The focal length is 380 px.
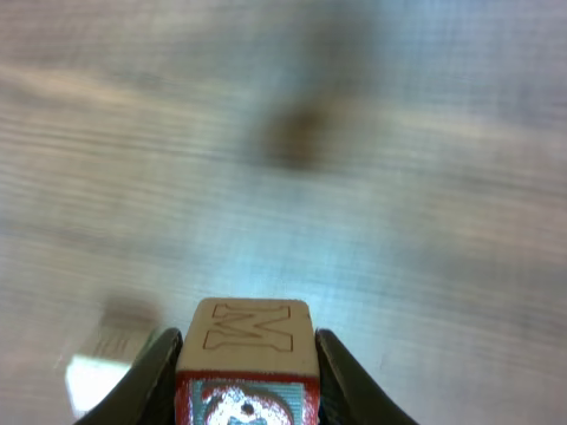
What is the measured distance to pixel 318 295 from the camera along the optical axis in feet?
0.56

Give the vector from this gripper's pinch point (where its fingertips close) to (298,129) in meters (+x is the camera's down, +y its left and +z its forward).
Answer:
(-0.065, -0.015, 0.048)

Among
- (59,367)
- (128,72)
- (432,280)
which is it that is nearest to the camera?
(128,72)

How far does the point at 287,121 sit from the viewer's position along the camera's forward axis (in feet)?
0.47

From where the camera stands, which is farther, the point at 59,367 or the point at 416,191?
the point at 59,367

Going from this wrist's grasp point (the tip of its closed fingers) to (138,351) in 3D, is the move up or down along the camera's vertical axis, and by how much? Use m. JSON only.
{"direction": "down", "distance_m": 0.033}

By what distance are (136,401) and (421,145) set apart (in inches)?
4.79

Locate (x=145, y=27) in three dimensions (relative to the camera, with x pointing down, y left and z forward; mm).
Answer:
(-67, 49, 133)

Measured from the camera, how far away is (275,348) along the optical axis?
0.285ft

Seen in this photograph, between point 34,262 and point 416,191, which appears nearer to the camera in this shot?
point 416,191

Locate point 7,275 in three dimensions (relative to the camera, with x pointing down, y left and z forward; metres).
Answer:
(0.033, 0.146, 0.188)

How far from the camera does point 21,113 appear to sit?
150 mm

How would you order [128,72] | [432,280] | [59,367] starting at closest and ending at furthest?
[128,72], [432,280], [59,367]

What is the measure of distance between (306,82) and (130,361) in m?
0.14

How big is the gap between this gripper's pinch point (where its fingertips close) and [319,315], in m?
0.09

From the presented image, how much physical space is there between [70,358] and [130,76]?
6.49 inches

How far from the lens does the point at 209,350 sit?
0.09 meters

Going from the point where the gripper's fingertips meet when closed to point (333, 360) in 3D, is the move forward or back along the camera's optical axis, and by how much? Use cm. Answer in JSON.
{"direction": "back", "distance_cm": 1.8}

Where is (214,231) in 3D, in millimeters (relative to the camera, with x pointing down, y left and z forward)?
(8, 30, 164)

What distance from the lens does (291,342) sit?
0.09 metres

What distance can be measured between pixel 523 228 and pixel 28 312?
0.24 metres

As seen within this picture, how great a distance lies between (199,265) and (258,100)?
0.08m

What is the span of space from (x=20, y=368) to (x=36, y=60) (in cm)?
18.5

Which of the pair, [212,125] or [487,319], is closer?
[212,125]

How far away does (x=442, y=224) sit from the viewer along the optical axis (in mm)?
153

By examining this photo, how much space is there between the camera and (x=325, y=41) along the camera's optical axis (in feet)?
0.43

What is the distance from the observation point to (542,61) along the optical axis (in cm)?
12.7
